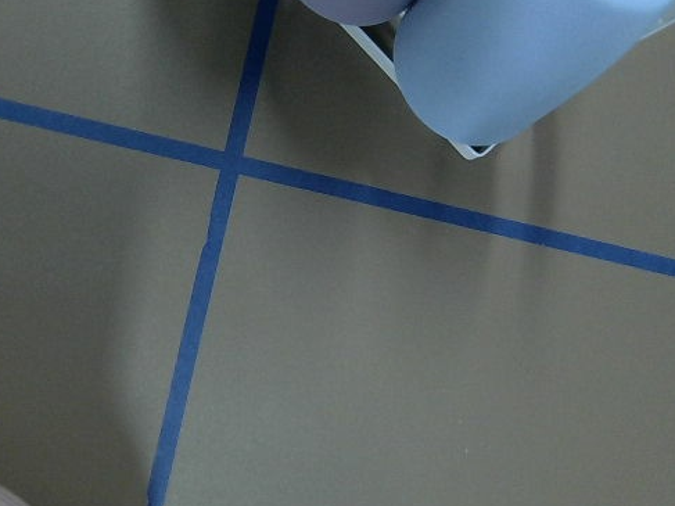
- How far is the surface at (153, 161) from where the picture was taken?
- About 33.4 cm from the camera.
- So which is further, the surface at (634, 167) or the surface at (546, 57)?
- The surface at (634, 167) is further.
- Tell me how far it is between the surface at (183, 193) and the surface at (311, 402).
- Straight line: 13.2 cm.
